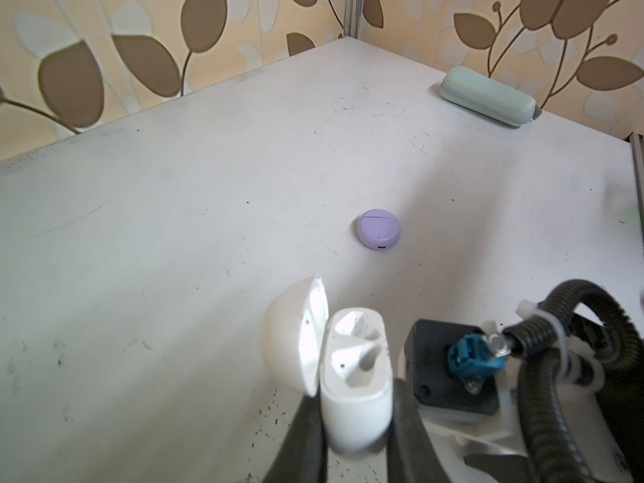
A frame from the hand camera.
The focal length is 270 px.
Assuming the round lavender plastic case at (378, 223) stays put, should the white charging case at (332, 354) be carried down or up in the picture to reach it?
Up
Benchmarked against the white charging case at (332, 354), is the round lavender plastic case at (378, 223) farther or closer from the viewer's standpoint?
Farther
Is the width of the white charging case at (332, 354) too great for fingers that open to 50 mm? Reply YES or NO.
NO
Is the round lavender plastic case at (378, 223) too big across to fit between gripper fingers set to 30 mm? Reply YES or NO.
YES
